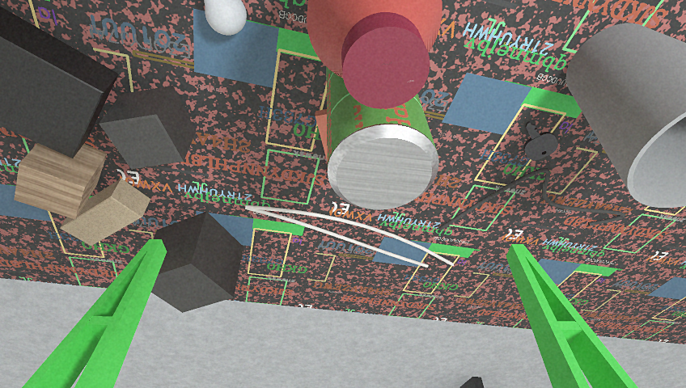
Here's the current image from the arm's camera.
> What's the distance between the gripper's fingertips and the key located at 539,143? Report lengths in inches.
11.2
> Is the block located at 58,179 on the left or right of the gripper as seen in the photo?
left
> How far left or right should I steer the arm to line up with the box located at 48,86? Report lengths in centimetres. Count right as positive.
-19.4
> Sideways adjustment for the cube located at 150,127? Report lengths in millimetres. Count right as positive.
-131
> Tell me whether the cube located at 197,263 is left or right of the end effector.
left
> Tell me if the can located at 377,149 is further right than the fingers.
Yes.
